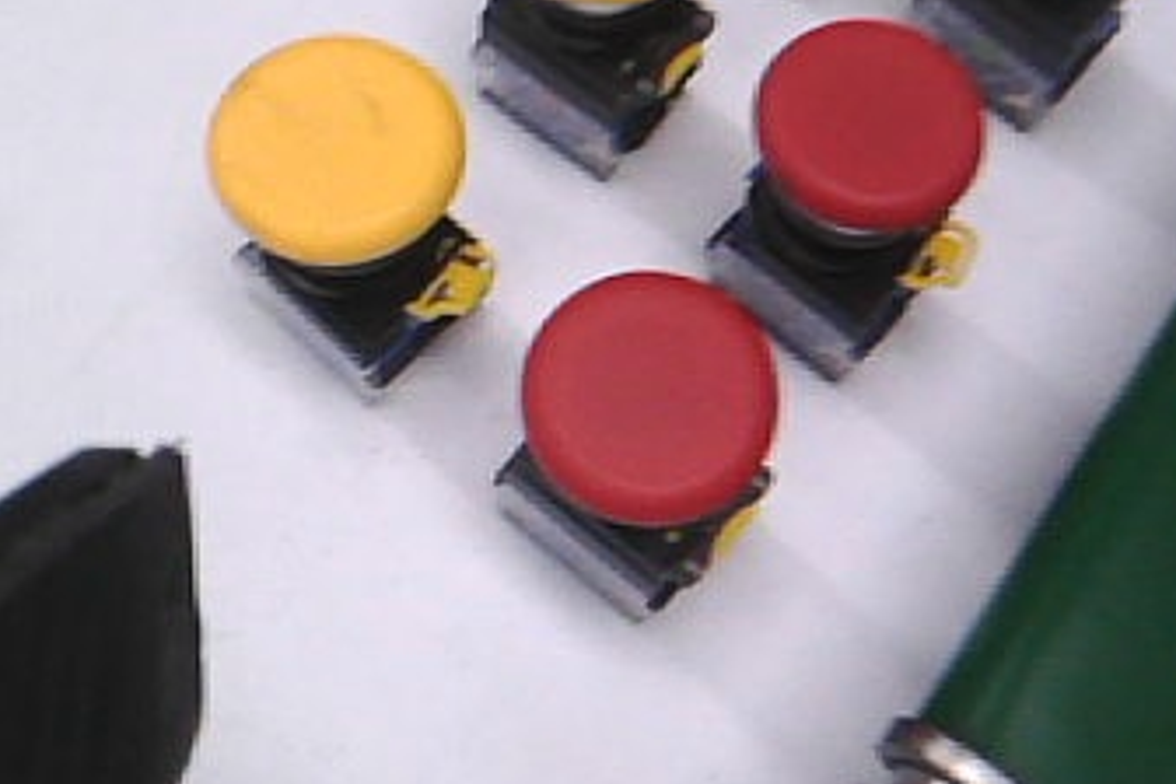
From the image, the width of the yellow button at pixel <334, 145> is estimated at 3.7cm.
